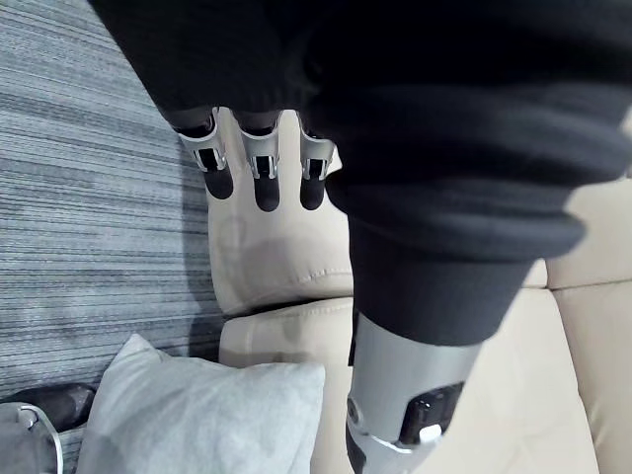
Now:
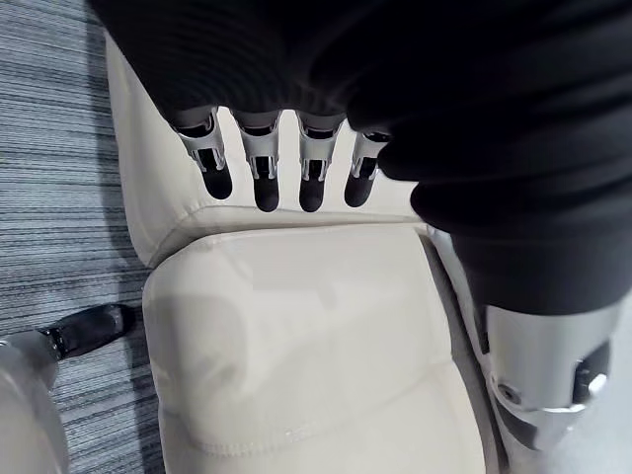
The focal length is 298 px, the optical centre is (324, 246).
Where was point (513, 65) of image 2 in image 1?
on the gripper
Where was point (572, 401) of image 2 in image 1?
moved
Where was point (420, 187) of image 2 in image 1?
on the gripper
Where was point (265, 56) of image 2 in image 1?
on the gripper
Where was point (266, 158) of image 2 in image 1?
on the gripper
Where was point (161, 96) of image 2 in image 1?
on the gripper
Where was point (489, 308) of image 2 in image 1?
on the gripper
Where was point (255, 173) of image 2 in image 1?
on the gripper
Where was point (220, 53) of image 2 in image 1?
on the gripper
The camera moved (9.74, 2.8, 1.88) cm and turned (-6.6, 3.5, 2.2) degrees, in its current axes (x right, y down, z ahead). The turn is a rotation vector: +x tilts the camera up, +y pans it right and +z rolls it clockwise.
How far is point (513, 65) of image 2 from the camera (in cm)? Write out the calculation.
Same point in image 1: it moves with the camera, so can't triangulate
Depth by eye ≈ 4.9 cm
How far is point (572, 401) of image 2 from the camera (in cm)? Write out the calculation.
Same point in image 1: it moved, so can't triangulate
Depth by eye ≈ 8.7 cm
